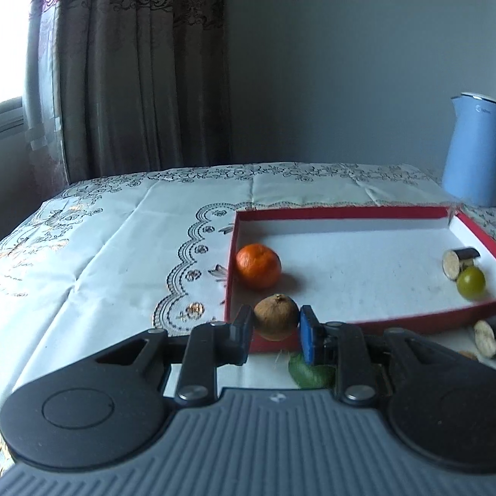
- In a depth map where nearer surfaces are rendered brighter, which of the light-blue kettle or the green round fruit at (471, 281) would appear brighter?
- the green round fruit
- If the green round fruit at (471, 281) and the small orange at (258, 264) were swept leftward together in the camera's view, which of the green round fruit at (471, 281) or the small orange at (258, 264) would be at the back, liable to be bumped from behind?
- the green round fruit
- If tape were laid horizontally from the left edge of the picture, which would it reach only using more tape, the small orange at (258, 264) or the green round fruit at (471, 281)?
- the green round fruit
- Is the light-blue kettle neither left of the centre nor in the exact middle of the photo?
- yes
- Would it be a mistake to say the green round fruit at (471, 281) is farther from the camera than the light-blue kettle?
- yes
